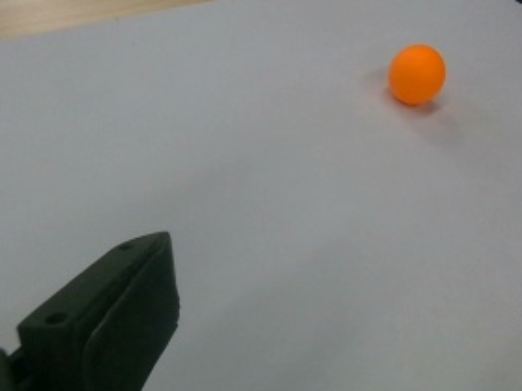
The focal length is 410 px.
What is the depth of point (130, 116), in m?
0.24
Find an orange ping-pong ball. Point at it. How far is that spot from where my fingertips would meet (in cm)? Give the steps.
Where the fingertips would meet: at (345, 251), depth: about 11.4 cm
Orange ping-pong ball: at (416, 72), depth: about 27.3 cm
Forward = object depth - fingertip depth = 27.3 - 11.4 = 15.9 cm
Right of the fingertips: about 6.1 cm
Down from the fingertips: about -11.1 cm
Distance = sqrt(forward^2 + right^2 + down^2) = sqrt(15.9^2 + 6.1^2 + (-11.1)^2) = 20.3 cm
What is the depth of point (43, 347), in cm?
6.0
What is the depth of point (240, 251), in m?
0.20
